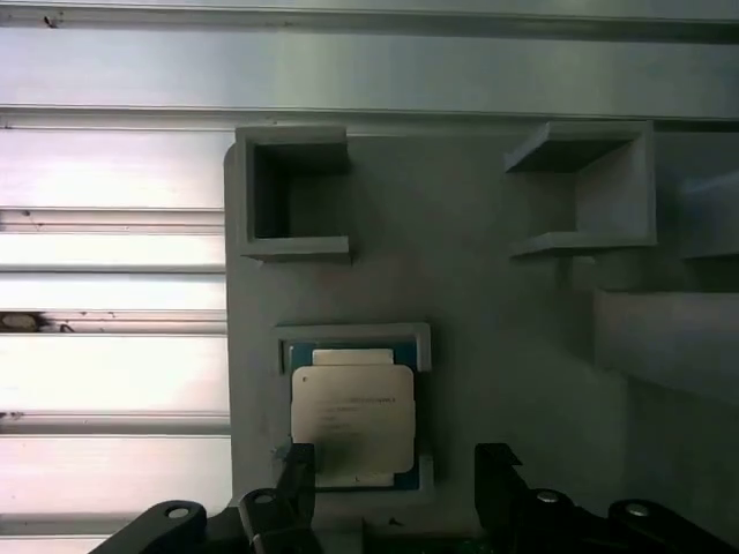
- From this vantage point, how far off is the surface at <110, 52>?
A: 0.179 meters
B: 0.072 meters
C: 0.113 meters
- A
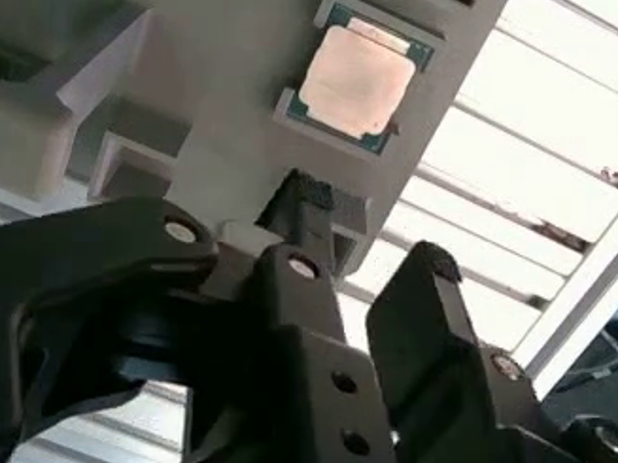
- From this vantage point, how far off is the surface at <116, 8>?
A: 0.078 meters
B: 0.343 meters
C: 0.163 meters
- B
